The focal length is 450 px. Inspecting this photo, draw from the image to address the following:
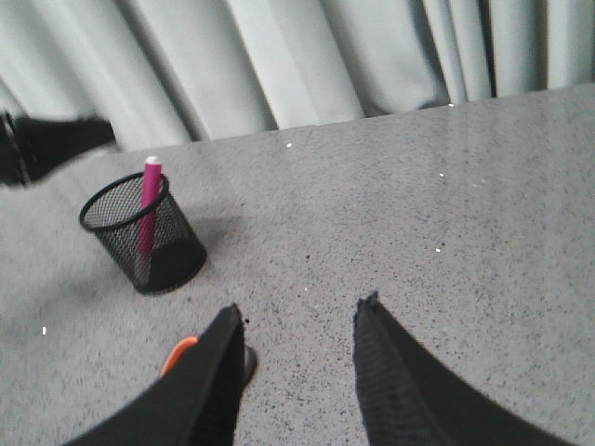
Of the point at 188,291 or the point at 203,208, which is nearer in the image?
the point at 188,291

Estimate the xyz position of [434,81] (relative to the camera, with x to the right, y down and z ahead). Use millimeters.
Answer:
(178, -177, 611)

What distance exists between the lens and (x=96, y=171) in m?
0.746

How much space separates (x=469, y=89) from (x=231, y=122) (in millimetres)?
336

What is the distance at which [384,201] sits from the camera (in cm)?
47.0

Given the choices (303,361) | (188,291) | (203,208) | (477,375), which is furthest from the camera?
(203,208)

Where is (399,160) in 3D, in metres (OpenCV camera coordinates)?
(0.112, -0.061, 0.519)

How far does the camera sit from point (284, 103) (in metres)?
0.648

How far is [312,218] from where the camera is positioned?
48.2 centimetres

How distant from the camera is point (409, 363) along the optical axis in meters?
0.082

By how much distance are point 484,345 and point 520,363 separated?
0.080ft

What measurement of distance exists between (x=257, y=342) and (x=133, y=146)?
0.523 meters

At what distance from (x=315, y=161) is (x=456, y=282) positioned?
0.264 metres

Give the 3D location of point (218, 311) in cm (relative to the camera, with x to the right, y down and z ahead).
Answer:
(-7.5, 9.0, 41.6)

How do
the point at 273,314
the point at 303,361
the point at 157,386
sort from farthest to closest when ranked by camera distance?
1. the point at 273,314
2. the point at 303,361
3. the point at 157,386

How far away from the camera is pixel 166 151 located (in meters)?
0.727

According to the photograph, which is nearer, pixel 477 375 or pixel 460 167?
pixel 477 375

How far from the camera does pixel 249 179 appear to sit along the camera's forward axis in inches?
23.01

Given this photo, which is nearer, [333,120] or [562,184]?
[562,184]

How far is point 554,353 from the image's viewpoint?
0.297 m

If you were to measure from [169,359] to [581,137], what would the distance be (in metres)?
0.441

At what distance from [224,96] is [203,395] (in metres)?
0.626

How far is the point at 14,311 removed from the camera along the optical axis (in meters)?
0.507
